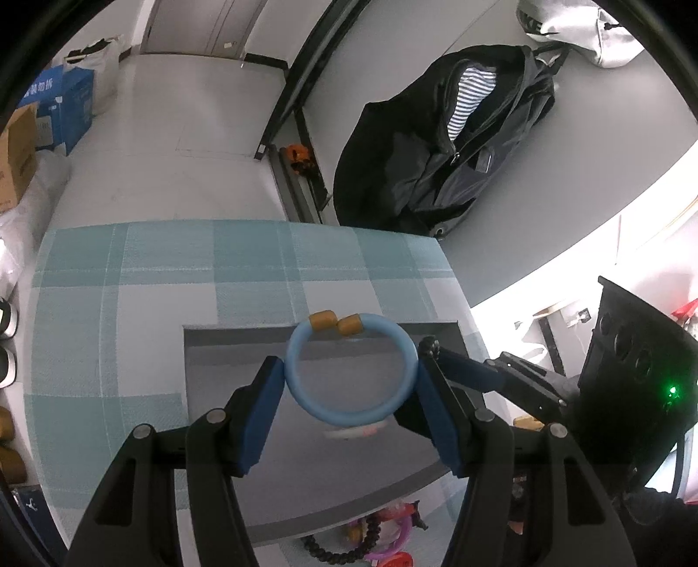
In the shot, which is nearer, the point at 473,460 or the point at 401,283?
the point at 473,460

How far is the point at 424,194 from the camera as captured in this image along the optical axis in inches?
14.71

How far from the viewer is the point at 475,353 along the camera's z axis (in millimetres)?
281

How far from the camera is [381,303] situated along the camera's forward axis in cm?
24.5

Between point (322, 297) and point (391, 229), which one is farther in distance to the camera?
point (391, 229)

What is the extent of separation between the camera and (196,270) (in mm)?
170

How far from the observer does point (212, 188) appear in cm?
70.5

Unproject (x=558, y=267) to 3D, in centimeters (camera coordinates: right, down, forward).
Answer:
(32.1, -4.6, 31.9)

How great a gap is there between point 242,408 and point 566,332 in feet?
6.543

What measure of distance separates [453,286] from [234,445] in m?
0.306

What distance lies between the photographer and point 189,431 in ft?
0.203

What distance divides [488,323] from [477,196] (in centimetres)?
23.5

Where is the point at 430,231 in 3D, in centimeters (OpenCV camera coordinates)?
(12.2, -9.7, 37.9)

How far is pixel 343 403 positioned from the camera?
17.6 centimetres

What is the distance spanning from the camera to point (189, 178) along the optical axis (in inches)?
26.74

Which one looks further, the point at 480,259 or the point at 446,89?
the point at 480,259

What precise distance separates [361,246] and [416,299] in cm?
7.8

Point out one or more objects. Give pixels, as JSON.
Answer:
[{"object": "grey bag", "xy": [580, 26]}]
